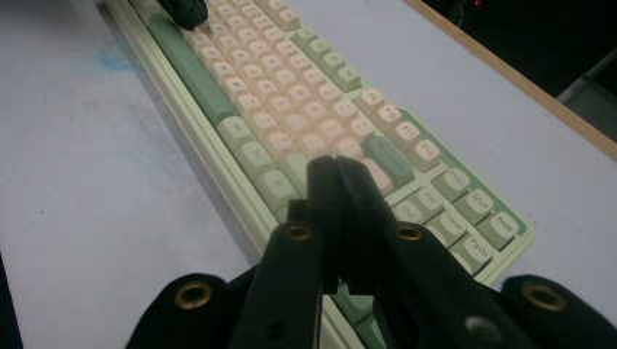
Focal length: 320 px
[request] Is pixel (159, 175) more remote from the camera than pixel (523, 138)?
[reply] No.
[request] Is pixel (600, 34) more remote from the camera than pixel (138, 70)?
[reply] Yes.
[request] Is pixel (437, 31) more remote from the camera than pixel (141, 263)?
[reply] Yes.
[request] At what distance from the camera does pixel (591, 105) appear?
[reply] 131.4 cm.
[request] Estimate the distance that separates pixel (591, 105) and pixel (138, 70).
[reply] 171.0 cm.
